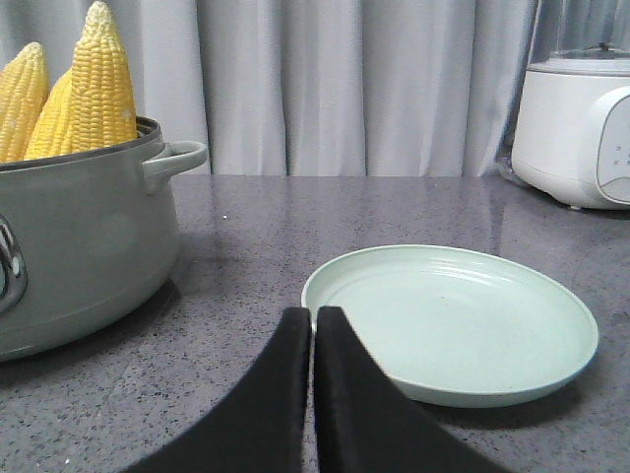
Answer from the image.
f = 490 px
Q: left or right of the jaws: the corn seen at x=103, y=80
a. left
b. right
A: a
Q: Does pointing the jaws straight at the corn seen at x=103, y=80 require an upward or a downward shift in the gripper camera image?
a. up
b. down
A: a
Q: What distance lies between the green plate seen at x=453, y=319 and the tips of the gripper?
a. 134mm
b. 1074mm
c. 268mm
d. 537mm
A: c
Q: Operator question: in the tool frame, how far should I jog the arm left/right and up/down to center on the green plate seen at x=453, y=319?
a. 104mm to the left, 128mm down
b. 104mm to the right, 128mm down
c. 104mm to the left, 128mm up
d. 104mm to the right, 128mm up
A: b
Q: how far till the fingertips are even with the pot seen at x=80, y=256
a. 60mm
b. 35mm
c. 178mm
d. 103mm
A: c
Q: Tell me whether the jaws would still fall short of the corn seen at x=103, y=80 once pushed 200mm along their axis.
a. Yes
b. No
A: a
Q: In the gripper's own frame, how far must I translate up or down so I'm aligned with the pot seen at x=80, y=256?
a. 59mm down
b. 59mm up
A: a
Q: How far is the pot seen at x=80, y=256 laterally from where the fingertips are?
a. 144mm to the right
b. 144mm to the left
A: b
